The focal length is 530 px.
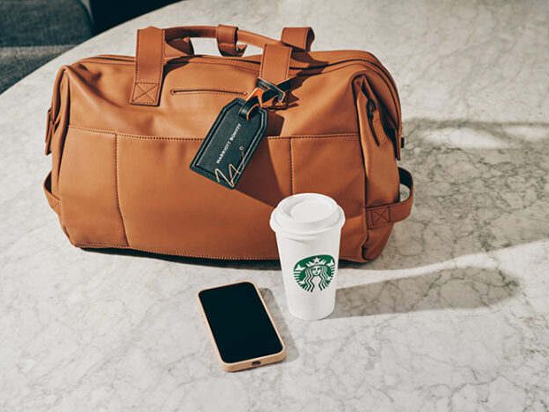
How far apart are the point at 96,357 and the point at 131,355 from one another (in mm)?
56

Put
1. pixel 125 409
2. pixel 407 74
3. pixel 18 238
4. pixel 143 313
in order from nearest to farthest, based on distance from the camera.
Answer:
pixel 125 409
pixel 143 313
pixel 18 238
pixel 407 74

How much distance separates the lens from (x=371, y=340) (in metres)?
0.84

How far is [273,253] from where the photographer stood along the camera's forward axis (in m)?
0.98

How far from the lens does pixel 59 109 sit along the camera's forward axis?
104 centimetres

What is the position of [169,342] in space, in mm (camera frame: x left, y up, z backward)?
(170, -221, -857)

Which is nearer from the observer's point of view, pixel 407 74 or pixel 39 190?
pixel 39 190

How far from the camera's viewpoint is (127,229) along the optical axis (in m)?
1.00

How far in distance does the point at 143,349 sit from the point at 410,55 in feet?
3.91

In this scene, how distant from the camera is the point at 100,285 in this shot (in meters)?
0.99

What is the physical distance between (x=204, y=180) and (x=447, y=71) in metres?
0.94

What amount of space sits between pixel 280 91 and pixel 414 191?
444 mm

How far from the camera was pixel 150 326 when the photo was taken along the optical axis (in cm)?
89

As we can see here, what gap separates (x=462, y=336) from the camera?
32.8 inches

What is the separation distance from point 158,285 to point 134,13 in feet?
6.44

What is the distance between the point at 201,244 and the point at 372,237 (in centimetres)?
31

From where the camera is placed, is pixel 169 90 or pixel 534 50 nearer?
pixel 169 90

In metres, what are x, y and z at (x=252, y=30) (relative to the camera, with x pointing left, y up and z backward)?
(0.07, 0.57, -1.73)

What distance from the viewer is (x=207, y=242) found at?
0.97 metres

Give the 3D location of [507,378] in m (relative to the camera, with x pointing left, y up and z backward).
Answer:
(-0.34, -0.25, -0.76)

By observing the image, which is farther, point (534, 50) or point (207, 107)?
point (534, 50)

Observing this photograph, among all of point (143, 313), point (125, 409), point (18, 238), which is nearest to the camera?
point (125, 409)

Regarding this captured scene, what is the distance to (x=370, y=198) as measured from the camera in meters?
0.95
